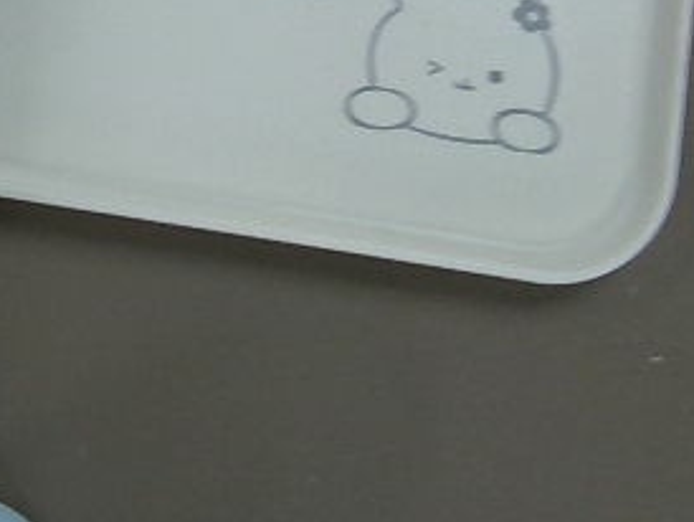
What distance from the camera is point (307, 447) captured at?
1.083ft

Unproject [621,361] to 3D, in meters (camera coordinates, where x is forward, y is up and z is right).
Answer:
(0.344, -0.027, 0.075)

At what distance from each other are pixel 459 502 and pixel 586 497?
0.114ft

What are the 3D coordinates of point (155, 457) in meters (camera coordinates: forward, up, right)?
(0.323, -0.054, -0.052)

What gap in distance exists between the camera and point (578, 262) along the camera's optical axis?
336mm

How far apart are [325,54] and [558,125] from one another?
6.9 centimetres

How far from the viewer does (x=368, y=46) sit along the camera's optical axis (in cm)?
33.3

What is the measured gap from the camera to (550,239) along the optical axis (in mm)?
340

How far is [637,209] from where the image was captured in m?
0.340

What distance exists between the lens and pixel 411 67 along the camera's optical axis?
13.17 inches

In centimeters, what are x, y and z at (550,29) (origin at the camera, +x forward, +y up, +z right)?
(34.1, 6.6, 5.8)

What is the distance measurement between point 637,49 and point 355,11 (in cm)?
8.1

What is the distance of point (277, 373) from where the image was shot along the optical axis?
329 millimetres

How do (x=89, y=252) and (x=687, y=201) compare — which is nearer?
(x=89, y=252)

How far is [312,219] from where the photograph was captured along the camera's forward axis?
1.078ft

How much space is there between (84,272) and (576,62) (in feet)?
0.496

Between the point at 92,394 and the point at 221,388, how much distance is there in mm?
36

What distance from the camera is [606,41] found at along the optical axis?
0.343m

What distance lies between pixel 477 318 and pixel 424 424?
33 mm
